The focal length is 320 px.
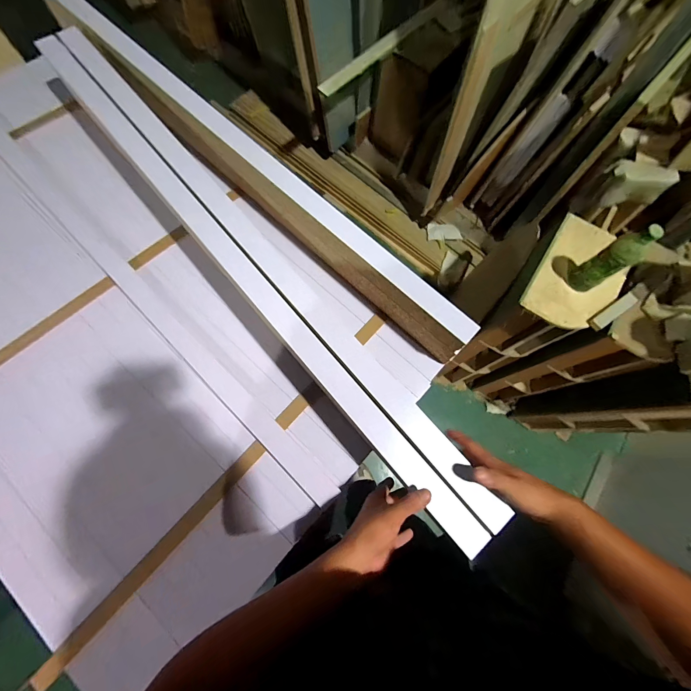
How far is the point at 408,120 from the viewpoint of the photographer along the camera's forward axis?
153.0cm

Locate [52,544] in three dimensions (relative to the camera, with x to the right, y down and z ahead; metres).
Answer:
(-0.458, 0.311, 0.505)

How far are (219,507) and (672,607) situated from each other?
1.927 ft

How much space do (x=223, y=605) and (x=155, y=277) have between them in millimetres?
576

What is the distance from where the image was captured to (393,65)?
1402mm

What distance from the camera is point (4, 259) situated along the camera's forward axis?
65.7 cm

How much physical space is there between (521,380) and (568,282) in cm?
63.2

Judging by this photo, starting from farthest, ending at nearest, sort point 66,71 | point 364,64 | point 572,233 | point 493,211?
1. point 493,211
2. point 364,64
3. point 572,233
4. point 66,71

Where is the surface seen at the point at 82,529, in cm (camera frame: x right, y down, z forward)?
(-41.9, 29.3, 51.5)

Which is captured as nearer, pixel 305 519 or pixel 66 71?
pixel 305 519

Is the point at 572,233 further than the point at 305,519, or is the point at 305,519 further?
the point at 572,233

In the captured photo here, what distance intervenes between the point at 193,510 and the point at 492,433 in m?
1.456

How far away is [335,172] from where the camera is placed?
6.387 ft

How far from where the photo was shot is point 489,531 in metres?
0.434

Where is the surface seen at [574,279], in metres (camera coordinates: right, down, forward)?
(0.588, -0.170, 0.829)

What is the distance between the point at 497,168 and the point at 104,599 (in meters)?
1.838

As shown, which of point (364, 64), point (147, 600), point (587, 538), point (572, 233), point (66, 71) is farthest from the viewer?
point (364, 64)

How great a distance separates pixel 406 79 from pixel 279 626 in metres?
1.838

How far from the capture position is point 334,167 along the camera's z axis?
192.6cm

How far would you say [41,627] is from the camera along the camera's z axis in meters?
0.469

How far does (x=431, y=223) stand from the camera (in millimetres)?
1752

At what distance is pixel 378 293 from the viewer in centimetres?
60.2

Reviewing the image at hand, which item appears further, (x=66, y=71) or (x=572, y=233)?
(x=572, y=233)
